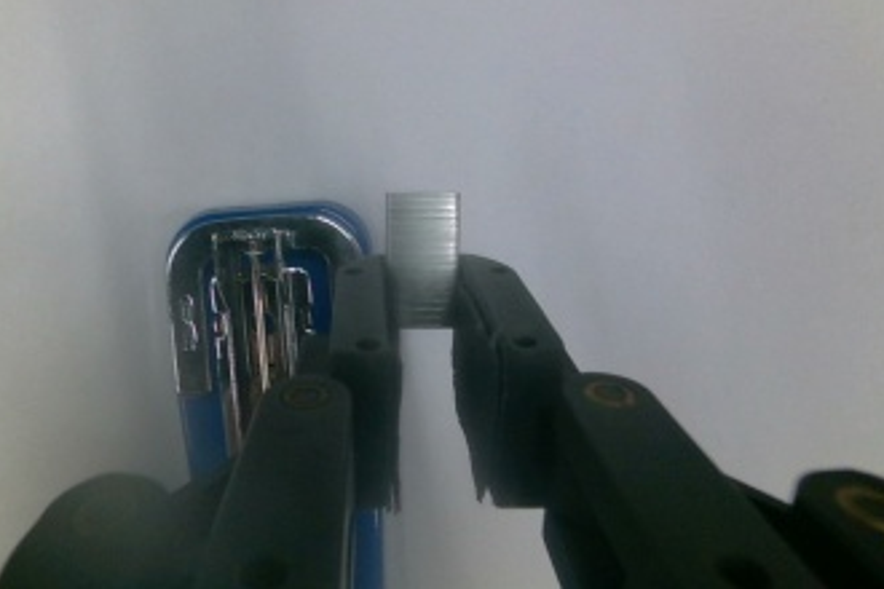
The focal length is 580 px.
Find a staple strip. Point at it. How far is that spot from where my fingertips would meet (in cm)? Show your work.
Where the fingertips would meet: pixel (414, 301), depth ≈ 11.2 cm
Staple strip: pixel (421, 255), depth ≈ 10.9 cm
Forward = object depth - fingertip depth = 10.9 - 11.2 = -0.3 cm
Right of the fingertips ≈ 0.1 cm
Down from the fingertips ≈ -0.9 cm
Total distance = √(forward² + right² + down²) = √((-0.3)² + 0.1² + (-0.9)²) = 1.0 cm
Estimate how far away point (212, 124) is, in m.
0.171
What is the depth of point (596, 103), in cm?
17.6
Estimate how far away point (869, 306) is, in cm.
18.0
